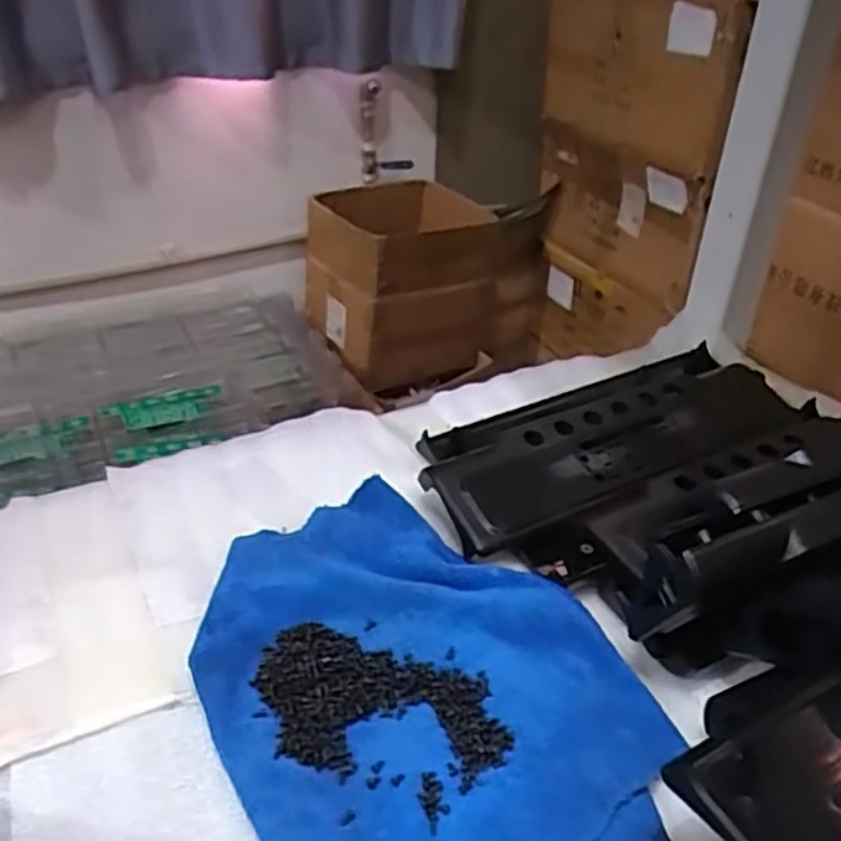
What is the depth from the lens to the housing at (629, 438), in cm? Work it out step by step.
Opposite edges: (440, 499), (763, 379)
Real size across the view ≈ 20.7 cm
Size in pixels = sqrt((763 - 440)^2 + (499 - 379)^2) = 345 px
Focal length ≈ 790 px
Depth = focal length * real size / size in pixels = 790 * 20.7 / 345 = 47.4 cm
